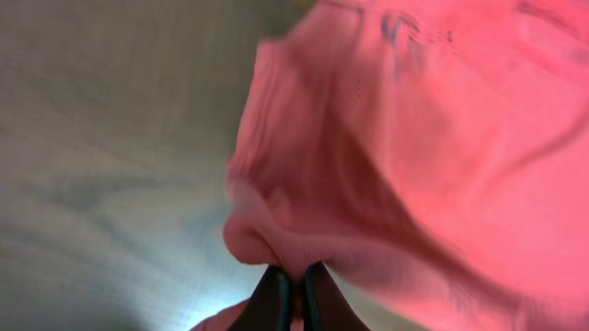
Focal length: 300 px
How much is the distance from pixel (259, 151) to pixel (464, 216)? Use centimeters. 19.8 centimeters
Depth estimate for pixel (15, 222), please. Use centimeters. 21.9 centimeters
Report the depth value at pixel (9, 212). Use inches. 8.6 inches
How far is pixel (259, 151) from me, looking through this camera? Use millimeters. 250 millimeters
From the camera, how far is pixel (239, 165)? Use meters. 0.247 meters
